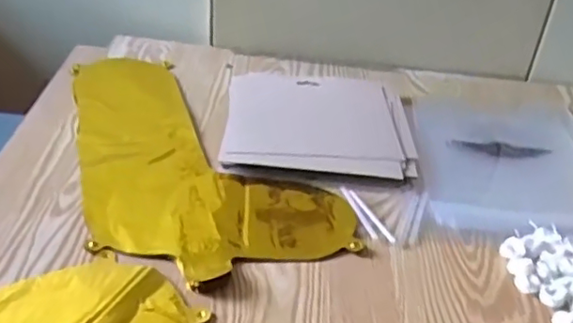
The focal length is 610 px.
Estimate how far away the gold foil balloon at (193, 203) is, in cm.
66.8
